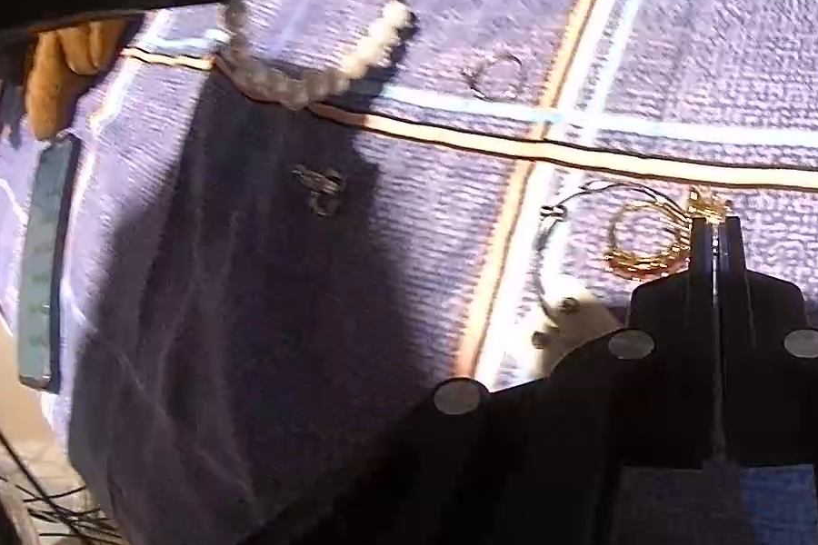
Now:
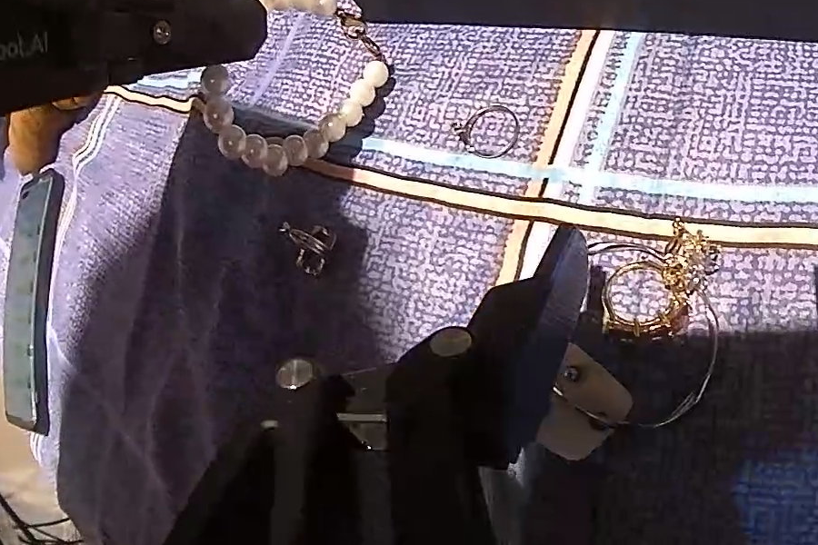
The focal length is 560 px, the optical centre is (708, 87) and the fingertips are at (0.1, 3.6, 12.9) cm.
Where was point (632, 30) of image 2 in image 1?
out of view
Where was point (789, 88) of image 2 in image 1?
[784, 38]
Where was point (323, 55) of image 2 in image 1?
[339, 11]
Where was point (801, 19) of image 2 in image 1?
out of view
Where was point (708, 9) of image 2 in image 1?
out of view
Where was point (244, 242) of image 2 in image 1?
[260, 186]
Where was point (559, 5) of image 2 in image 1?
out of view
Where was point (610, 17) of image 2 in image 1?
out of view
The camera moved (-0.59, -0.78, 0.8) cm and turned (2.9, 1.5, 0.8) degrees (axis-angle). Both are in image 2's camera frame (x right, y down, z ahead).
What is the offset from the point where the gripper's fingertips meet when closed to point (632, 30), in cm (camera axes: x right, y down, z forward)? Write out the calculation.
Match in image 1: out of view, so can't triangulate
Estimated depth ≈ 20.0 cm
Right of the camera = (x - centre x) * depth / focal length = (632 - 708) * 20.0 / 560 = -2.7 cm
Down from the camera = (y - centre y) * depth / focal length = (30 - 87) * 20.0 / 560 = -2.0 cm
From the fingertips = (right, down, depth) - fingertips = (-2.7, -2.0, 20.0) - (0.1, 3.6, 12.9) = (-2.8, -5.6, 7.1) cm
Is that point where the fingertips would close? no
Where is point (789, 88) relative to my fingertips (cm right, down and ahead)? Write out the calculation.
Match in image 1: (784, 38)
Lens distortion: small
Corrected for the turn = (784, 38) rotated by (-2.9, -1.5, -0.8) degrees = (768, 66)
Shift in y = 66 - 88 = -22 px
Pixels from centre = 66 - 87 = -21 px
Depth = (focal length * move down - pixels from centre * move ahead) / shift = (560 * (-0.78) - (-21) * 0.8) / (-22) = (-436.8 - (-16.8)) / (-22) = -420 / (-22) = 19.1 cm
Right of the camera = (x - centre x) * depth / focal length = (789 - 708) * 19.1 / 560 = 2.8 cm
Down from the camera = (y - centre y) * depth / focal length = (88 - 87) * 19.1 / 560 = 0.0 cm
From the fingertips = (right, down, depth) - fingertips = (2.8, 0.0, 19.1) - (0.1, 3.6, 12.9) = (2.7, -3.6, 6.2) cm
Is that point where the fingertips would close? no
